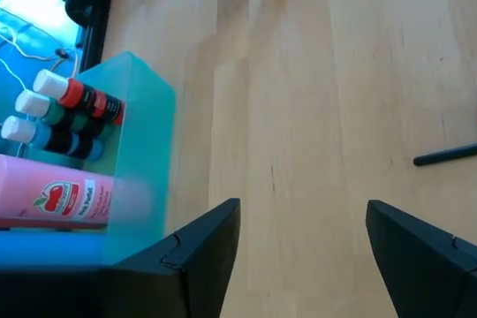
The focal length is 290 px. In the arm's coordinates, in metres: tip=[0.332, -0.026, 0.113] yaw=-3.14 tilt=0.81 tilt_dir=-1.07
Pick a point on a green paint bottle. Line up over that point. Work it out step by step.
Green paint bottle: at (35, 105)
Going straight down, the gripper lands at: (364, 236)
Gap right in the picture ≈ -0.330 m
Gap up in the picture ≈ 0.150 m
Picture right, in the arm's axes = (cos(yaw), sin(yaw)) = (cos(-3.14), sin(-3.14)) = (-1.000, -0.002)
Picture up, in the arm's axes = (-sin(yaw), cos(yaw)) = (0.002, -1.000)
Move = gap right * picture right + gap up * picture up = -0.330 * (-1.000, -0.002) + 0.150 * (0.002, -1.000) = (0.330, -0.149) m
Target = tip + move = (0.332, -0.026) + (0.330, -0.149) = (0.662, -0.175) m
Length of the move = sqrt(0.330^2 + (-0.149)^2) = 0.362 m
Lined up already (within 0.02 m)? 0.362 >= 0.02, so no
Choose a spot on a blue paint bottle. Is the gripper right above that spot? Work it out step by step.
Blue paint bottle: at (56, 140)
Going straight down, the gripper lands at: (364, 236)
Gap right in the picture ≈ -0.345 m
Gap up in the picture ≈ 0.123 m
Picture right, in the arm's axes = (cos(yaw), sin(yaw)) = (cos(-3.14), sin(-3.14)) = (-1.000, -0.002)
Picture up, in the arm's axes = (-sin(yaw), cos(yaw)) = (0.002, -1.000)
Move = gap right * picture right + gap up * picture up = -0.345 * (-1.000, -0.002) + 0.123 * (0.002, -1.000) = (0.345, -0.122) m
Target = tip + move = (0.332, -0.026) + (0.345, -0.122) = (0.677, -0.148) m
Length of the move = sqrt(0.345^2 + (-0.122)^2) = 0.366 m
Lined up (within 0.02 m)? 0.366 >= 0.02, so no
